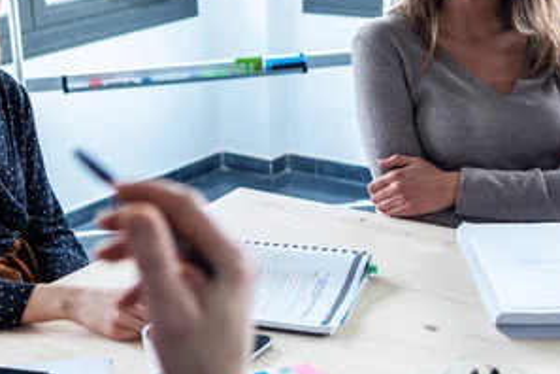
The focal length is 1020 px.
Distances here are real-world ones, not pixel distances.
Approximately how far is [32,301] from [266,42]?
9.28 ft

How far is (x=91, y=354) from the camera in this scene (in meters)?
1.28

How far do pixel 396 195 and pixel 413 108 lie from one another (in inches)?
10.2

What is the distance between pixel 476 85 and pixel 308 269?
0.68 meters

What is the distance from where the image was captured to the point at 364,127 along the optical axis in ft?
6.54

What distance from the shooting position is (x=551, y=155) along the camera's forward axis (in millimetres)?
2042

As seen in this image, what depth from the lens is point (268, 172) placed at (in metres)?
4.21

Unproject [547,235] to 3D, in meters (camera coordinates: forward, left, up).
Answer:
(1.56, -0.40, -0.07)

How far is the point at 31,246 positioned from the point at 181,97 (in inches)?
89.1

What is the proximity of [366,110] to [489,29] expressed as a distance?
1.13ft

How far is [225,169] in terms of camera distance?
4328mm

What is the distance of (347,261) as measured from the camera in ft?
5.01

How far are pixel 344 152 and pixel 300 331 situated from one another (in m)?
2.79

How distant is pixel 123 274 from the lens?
4.95 feet

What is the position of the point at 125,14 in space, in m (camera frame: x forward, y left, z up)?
(3.75, 0.57, 0.64)

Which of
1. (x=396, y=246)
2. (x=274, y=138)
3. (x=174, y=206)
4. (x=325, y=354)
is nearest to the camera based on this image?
(x=174, y=206)

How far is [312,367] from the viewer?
1.23 meters

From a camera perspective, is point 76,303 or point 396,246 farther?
point 396,246

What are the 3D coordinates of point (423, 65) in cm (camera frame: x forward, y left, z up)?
(200, -28, 24)

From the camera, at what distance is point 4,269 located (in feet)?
5.65

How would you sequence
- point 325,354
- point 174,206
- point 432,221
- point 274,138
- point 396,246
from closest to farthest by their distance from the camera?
point 174,206, point 325,354, point 396,246, point 432,221, point 274,138

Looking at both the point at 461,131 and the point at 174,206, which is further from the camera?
the point at 461,131

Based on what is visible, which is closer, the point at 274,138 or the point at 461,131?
the point at 461,131
